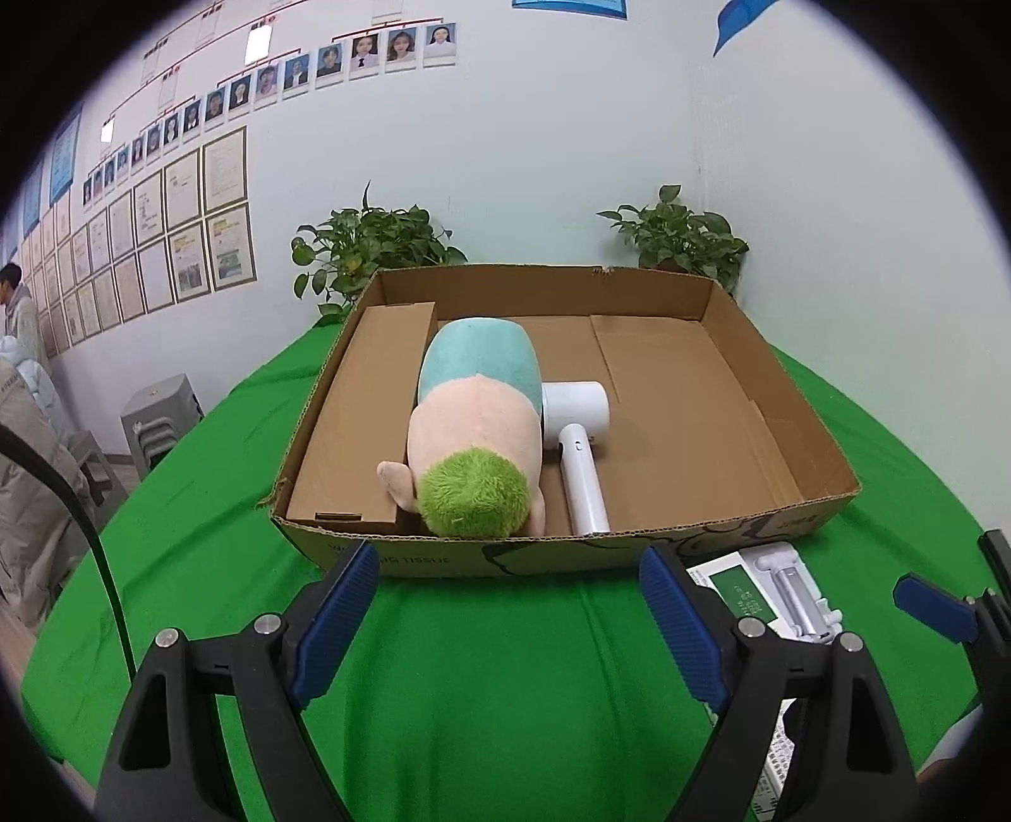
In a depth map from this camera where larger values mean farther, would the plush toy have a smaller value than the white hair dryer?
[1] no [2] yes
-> [2] yes
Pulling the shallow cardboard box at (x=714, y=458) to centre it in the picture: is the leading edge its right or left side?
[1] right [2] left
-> [2] left
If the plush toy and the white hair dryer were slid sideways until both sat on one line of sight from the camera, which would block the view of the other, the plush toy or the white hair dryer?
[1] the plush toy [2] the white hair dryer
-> [1] the plush toy
